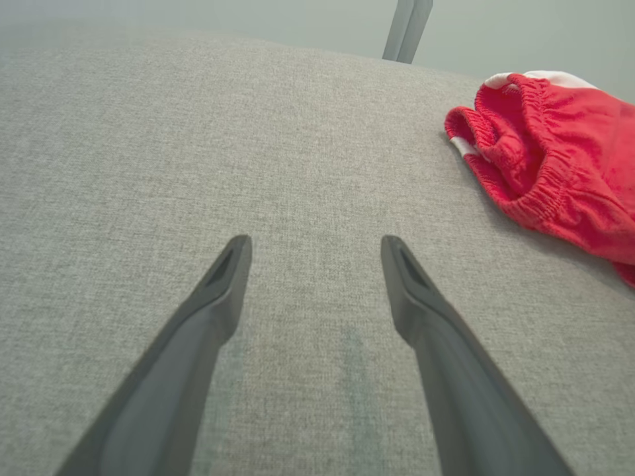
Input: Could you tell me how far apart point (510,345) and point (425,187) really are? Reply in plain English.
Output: Somewhere around 9.7 centimetres.
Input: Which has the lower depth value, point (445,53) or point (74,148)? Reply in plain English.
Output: The closer one is point (74,148).
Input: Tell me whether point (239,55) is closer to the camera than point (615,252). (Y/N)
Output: N
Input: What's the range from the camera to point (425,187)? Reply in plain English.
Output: 19.8 centimetres, roughly.
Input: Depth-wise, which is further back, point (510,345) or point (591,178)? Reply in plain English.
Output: Point (591,178) is further.
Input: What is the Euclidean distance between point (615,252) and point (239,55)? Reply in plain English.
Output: Approximately 31.2 centimetres.
